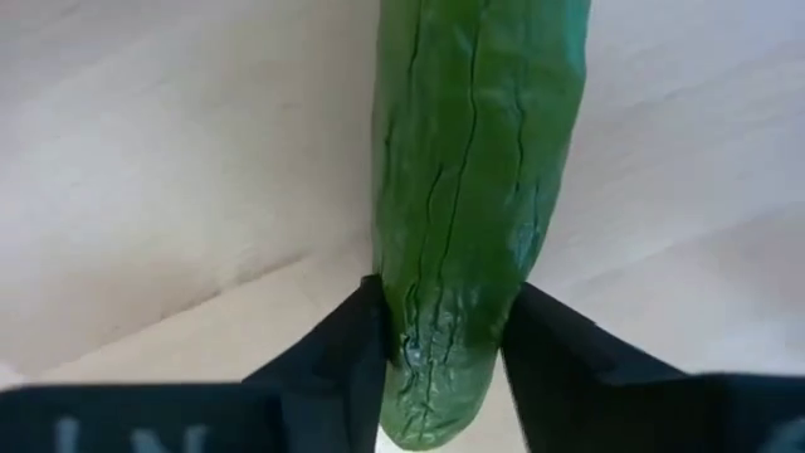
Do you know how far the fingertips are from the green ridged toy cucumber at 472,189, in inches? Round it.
About 2 inches.
